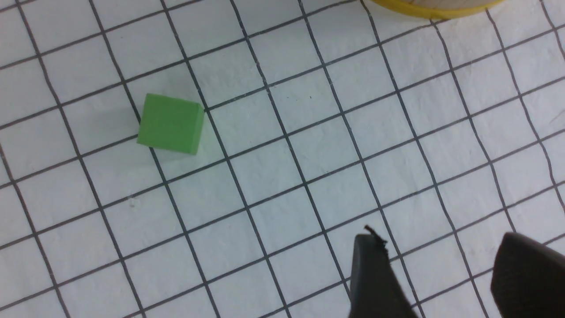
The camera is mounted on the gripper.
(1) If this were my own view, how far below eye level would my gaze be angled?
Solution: about 84°
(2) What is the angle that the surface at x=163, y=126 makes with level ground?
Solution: about 1°
